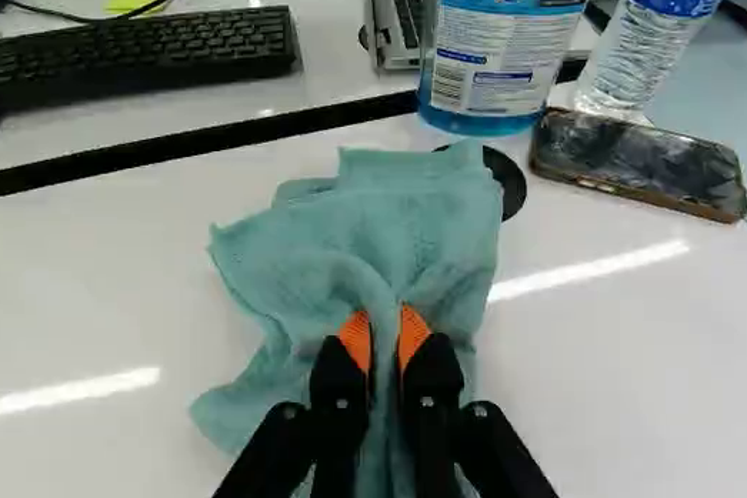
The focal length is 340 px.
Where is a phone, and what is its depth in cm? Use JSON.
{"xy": [640, 167], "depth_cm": 27.1}
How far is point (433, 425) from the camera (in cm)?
11.7
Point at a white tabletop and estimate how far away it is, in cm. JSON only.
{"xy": [83, 298], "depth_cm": 22.9}
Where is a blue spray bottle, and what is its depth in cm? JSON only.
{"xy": [492, 42], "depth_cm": 23.5}
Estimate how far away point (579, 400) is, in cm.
19.7
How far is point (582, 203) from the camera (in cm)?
26.8
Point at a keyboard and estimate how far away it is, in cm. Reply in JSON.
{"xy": [110, 50], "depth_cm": 31.9}
